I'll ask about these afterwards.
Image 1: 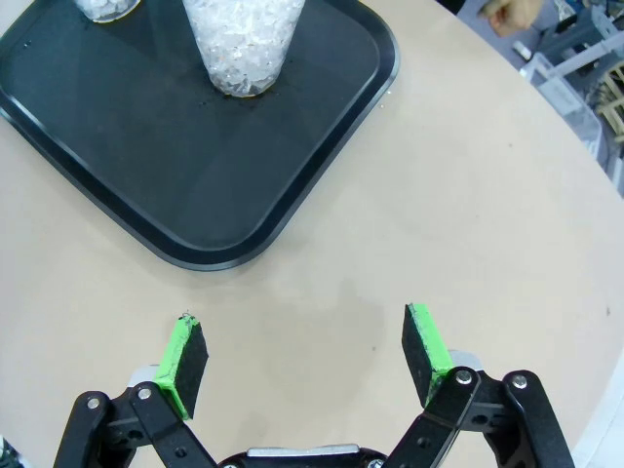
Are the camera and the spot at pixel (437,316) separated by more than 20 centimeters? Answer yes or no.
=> Yes.
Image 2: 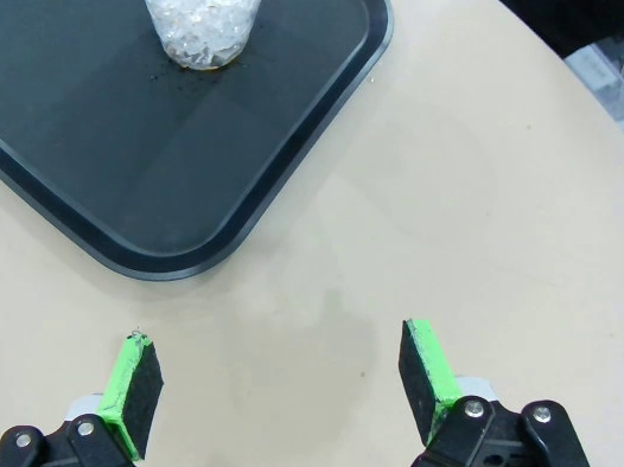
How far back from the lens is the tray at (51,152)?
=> Close to 23.1 centimeters.
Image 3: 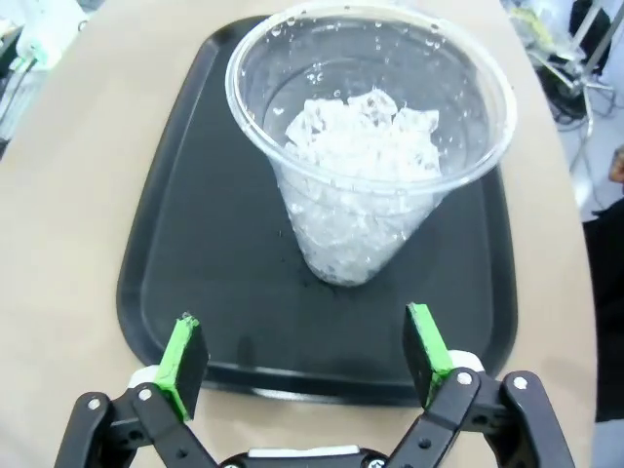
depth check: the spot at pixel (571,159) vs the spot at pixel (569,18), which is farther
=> The spot at pixel (569,18) is deeper.
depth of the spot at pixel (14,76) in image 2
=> Roughly 22.7 centimeters.
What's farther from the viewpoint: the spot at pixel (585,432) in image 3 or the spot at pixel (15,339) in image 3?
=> I think the spot at pixel (15,339) in image 3.
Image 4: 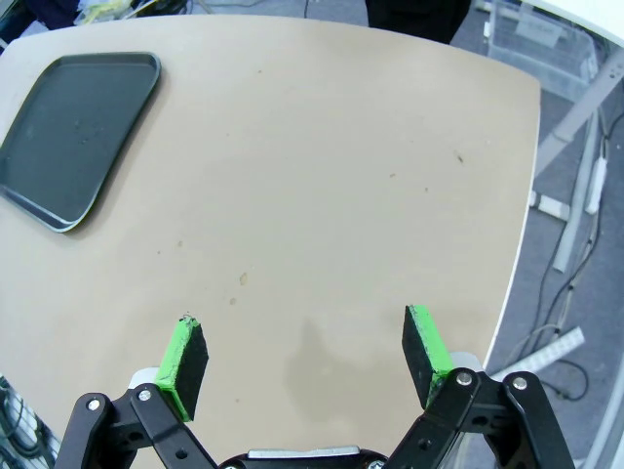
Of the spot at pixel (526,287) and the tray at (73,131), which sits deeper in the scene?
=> The spot at pixel (526,287) lies farther out.
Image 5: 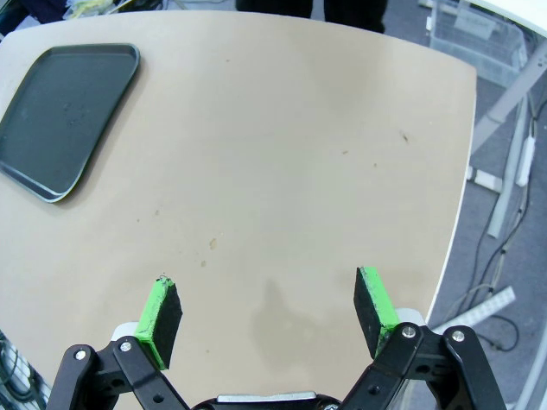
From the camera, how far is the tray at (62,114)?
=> Depth: 42.1 centimeters.
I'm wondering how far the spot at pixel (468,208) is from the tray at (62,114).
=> Roughly 133.9 centimeters in a straight line.
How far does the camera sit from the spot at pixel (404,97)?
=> Its depth is about 32.4 centimeters.
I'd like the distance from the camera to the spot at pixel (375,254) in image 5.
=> 29.0 centimeters, roughly.
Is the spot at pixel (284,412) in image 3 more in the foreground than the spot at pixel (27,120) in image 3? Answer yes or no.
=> Yes.
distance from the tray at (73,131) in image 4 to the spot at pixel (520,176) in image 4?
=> I'd say 57.3 centimeters.
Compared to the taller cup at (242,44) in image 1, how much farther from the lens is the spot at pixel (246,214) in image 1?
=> It's 7.1 centimeters deeper.
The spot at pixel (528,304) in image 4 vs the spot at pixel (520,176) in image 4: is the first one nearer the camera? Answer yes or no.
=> No.
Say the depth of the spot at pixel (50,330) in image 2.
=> The camera is 22.4 centimeters from the spot at pixel (50,330) in image 2.
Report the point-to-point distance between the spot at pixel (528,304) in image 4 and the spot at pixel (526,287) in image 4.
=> It's about 5.9 centimeters.
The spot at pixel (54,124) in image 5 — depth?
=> Its depth is about 42.0 centimeters.
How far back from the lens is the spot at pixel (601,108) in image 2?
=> Looks like 33.8 centimeters.
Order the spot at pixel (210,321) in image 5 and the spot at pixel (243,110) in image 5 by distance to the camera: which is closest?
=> That's the spot at pixel (210,321) in image 5.
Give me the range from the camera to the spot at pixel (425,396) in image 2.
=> 10.8 centimeters or so.
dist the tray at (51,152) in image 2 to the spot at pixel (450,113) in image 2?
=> I'd say 27.2 centimeters.
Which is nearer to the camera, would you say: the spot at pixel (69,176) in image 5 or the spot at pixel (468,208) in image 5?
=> The nearer one is the spot at pixel (69,176) in image 5.
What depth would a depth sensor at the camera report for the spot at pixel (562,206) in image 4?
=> The camera is 110.7 centimeters from the spot at pixel (562,206) in image 4.
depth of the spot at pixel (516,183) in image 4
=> Looks like 29.6 centimeters.
